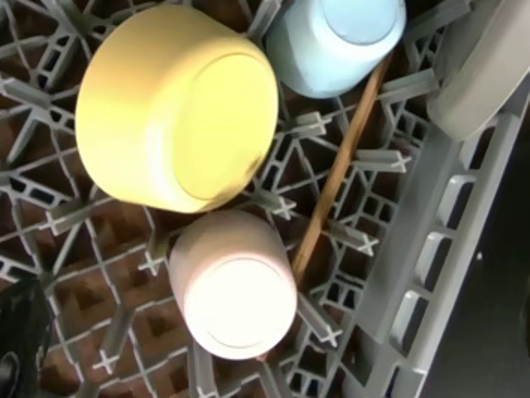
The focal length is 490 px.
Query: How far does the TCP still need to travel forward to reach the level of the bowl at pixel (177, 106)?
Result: 137 millimeters
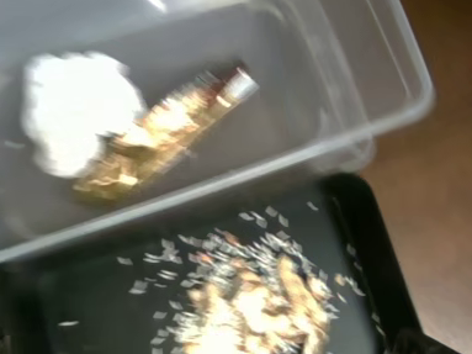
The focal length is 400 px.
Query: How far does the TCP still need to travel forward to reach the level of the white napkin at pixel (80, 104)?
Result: 216 millimeters
